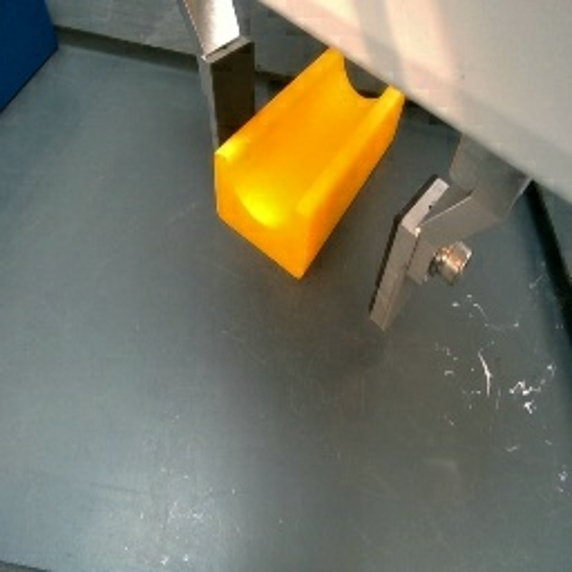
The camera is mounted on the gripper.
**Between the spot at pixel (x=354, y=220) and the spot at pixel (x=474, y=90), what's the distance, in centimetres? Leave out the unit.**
10.9

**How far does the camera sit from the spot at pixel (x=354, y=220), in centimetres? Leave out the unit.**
17.3

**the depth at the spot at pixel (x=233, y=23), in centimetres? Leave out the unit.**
13.8

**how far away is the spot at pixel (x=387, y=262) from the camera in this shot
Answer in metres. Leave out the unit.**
0.114

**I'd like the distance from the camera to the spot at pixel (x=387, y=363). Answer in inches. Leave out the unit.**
5.4

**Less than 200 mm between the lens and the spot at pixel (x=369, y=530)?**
Yes

